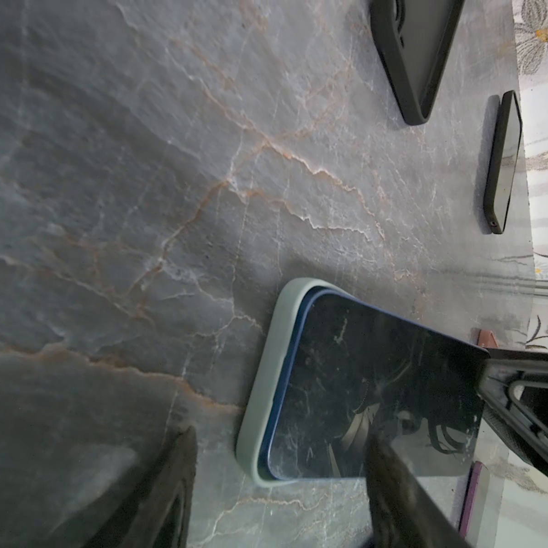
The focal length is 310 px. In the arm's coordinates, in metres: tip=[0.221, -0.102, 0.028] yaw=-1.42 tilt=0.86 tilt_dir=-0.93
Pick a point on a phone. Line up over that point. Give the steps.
Phone: at (507, 134)
Going straight down, the gripper lands at: (228, 417)
Offset right in the picture ≈ 0.380 m
Offset up in the picture ≈ 0.172 m
Picture right, in the arm's axes = (cos(yaw), sin(yaw)) = (cos(-1.42), sin(-1.42)) = (0.150, -0.989)
Picture up, in the arm's axes = (-sin(yaw), cos(yaw)) = (0.989, 0.150)
Move = offset right * picture right + offset up * picture up = 0.380 * (0.150, -0.989) + 0.172 * (0.989, 0.150) = (0.227, -0.350) m
Target = tip + move = (0.221, -0.102) + (0.227, -0.350) = (0.448, -0.452) m
Length of the move = sqrt(0.227^2 + (-0.350)^2) = 0.417 m
Lined up before the move (within 0.02 m)? 0.417 >= 0.02, so no
